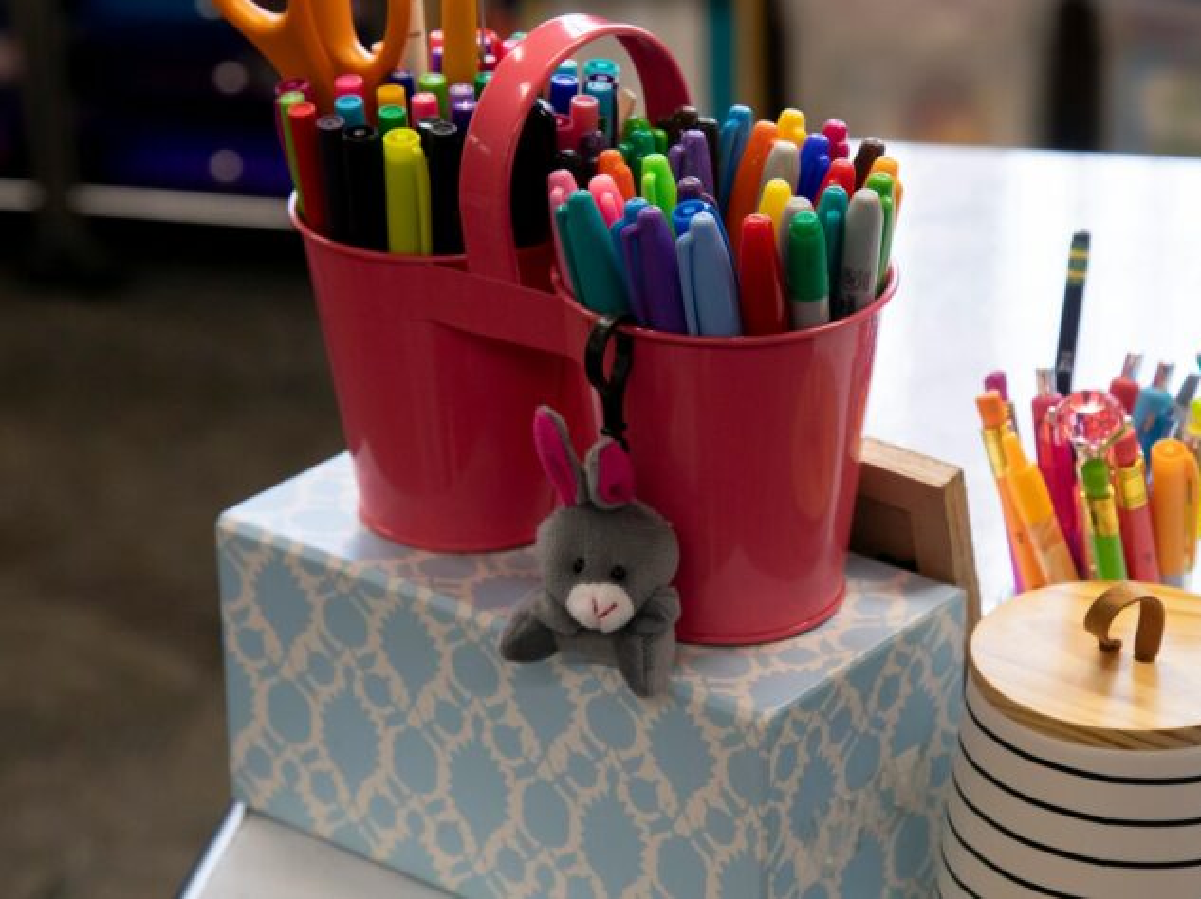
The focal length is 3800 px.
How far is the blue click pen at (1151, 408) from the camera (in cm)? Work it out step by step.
Opposite edges: (1170, 362), (1144, 455)
Real size across the line of sight ≈ 3.6 cm
Size in the image = √((1170 - 1144)² + (455 - 362)²) = 97 px
Depth = focal length × real size / size in the image = 3800 × 3.6 / 97 = 141.0 cm
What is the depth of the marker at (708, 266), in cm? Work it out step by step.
Opposite edges: (700, 211), (715, 337)
Real size across the line of sight ≈ 4.3 cm
Size in the image = √((715 - 700)² + (337 - 211)²) = 127 px
Depth = focal length × real size / size in the image = 3800 × 4.3 / 127 = 128.7 cm
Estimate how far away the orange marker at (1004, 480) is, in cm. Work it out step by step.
Opposite edges: (989, 389), (1030, 588)
Real size across the line of sight ≈ 7.6 cm
Size in the image = √((1030 - 989)² + (588 - 389)²) = 203 px
Depth = focal length × real size / size in the image = 3800 × 7.6 / 203 = 142.3 cm
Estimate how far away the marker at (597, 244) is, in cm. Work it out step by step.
Opposite edges: (575, 190), (611, 316)
Real size across the line of sight ≈ 4.5 cm
Size in the image = √((611 - 575)² + (316 - 190)²) = 131 px
Depth = focal length × real size / size in the image = 3800 × 4.5 / 131 = 130.5 cm
